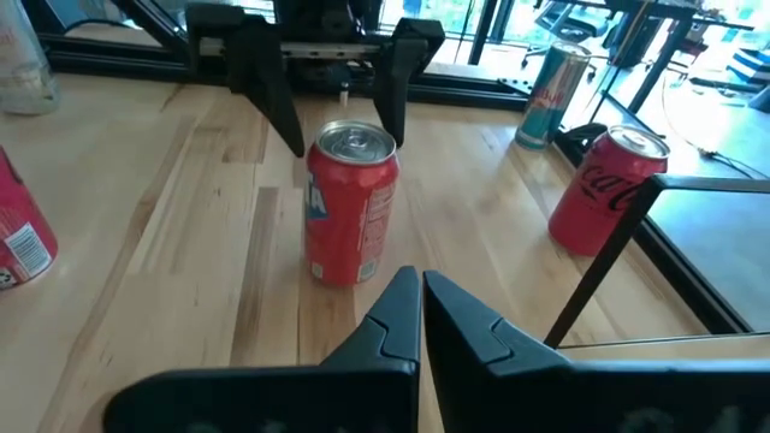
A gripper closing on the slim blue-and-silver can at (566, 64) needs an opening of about 2in.
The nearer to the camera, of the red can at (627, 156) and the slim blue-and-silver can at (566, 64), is the red can.
